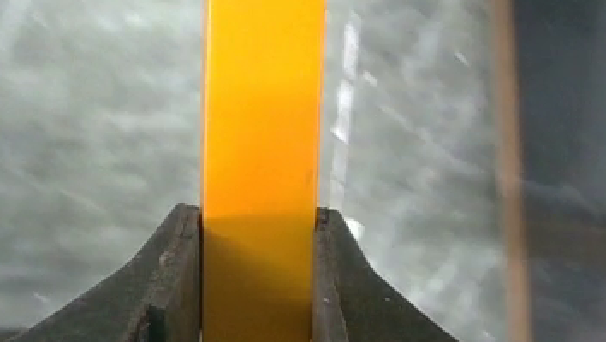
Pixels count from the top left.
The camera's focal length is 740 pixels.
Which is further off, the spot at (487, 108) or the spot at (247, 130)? The spot at (487, 108).
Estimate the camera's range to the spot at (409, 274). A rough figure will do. 0.31 metres.
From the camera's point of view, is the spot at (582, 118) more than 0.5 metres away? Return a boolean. False
